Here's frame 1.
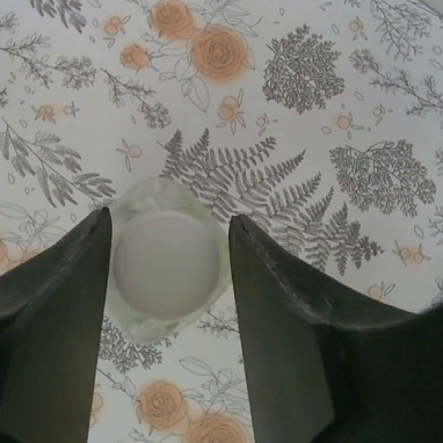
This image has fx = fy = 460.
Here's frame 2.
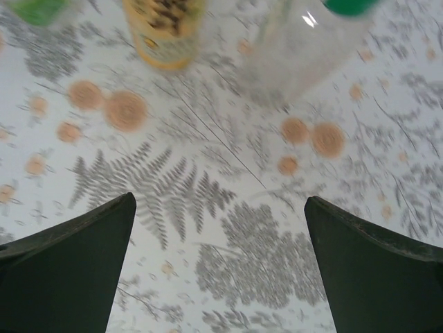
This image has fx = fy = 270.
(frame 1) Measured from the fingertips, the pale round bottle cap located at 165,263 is 15 millimetres away.
